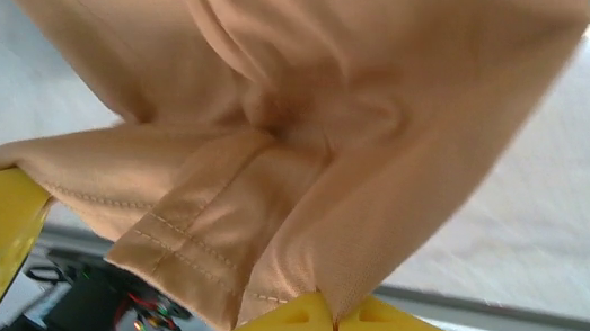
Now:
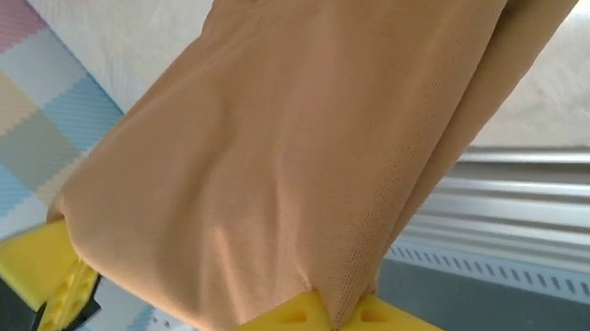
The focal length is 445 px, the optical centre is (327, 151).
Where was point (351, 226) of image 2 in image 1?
moved
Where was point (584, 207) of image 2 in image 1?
out of view
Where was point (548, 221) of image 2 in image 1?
out of view
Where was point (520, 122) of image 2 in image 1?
hidden
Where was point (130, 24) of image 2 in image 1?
out of view
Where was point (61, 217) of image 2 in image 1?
moved
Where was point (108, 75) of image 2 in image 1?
out of view
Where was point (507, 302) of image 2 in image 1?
out of view
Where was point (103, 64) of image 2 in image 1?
out of view
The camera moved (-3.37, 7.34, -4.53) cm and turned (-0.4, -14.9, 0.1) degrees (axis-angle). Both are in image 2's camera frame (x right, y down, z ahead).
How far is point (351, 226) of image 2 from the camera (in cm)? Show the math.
Same point in image 1: it moved, so can't triangulate
Depth by eye ≈ 8.6 cm
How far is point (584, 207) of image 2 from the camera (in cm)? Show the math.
Same point in image 1: out of view, so can't triangulate
Depth by eye ≈ 28.1 cm
